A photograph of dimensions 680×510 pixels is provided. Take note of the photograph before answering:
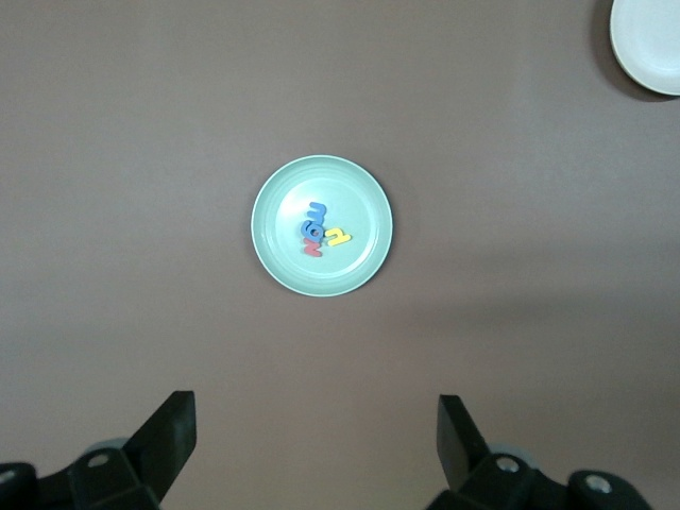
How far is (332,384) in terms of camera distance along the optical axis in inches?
24.86

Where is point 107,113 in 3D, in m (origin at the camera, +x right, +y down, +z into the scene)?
(-0.343, -0.213, 0.594)

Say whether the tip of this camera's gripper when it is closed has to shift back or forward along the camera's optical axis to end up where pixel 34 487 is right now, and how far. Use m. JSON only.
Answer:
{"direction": "back", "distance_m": 0.066}

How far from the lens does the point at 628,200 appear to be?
23.18 inches

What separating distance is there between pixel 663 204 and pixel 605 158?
109 millimetres

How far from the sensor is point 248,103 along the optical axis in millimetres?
587

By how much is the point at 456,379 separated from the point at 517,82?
17.37 inches

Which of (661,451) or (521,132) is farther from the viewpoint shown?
(661,451)

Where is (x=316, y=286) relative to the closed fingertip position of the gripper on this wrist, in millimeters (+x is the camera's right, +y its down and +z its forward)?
(-29, -23, 434)

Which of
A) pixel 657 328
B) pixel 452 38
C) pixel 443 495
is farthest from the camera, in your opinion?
pixel 657 328

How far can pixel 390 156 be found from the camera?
1.937ft

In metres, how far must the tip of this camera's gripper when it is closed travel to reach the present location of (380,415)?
0.509

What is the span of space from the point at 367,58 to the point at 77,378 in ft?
2.150

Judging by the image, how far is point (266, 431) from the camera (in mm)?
644

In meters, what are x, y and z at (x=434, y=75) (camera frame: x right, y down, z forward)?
(0.128, -0.258, 0.576)

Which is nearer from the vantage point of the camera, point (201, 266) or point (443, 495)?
point (443, 495)

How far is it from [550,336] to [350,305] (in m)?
0.305

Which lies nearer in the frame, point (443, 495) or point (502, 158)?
point (443, 495)

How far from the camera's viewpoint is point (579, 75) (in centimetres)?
57.1

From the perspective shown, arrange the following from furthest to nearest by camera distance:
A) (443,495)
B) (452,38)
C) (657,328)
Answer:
1. (657,328)
2. (452,38)
3. (443,495)

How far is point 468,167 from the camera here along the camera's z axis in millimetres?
589

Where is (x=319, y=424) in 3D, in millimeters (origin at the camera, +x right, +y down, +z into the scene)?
(-37, 257, 640)

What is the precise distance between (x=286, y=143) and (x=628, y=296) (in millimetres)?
551

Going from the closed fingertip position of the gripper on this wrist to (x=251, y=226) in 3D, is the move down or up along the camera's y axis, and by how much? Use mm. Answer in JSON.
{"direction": "up", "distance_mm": 110}

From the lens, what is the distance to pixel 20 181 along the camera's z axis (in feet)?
1.996

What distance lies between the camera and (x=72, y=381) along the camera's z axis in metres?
0.643

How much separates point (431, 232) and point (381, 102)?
19.8cm
